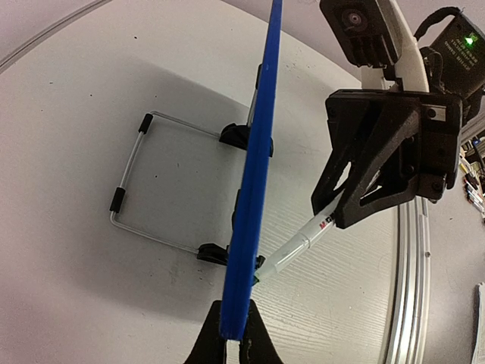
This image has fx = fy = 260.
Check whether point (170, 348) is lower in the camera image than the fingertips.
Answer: yes
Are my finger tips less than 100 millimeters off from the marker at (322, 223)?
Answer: yes
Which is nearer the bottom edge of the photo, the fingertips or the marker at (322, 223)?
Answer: the fingertips
